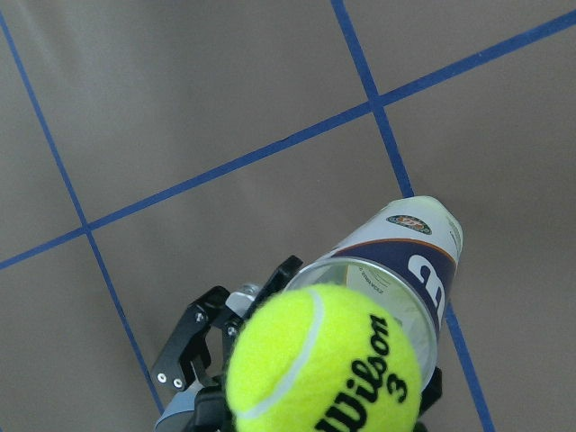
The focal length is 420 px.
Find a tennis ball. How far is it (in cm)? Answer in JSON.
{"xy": [322, 360], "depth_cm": 11.1}
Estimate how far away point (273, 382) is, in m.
0.116
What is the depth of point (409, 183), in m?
0.370
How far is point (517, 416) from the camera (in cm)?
37.7
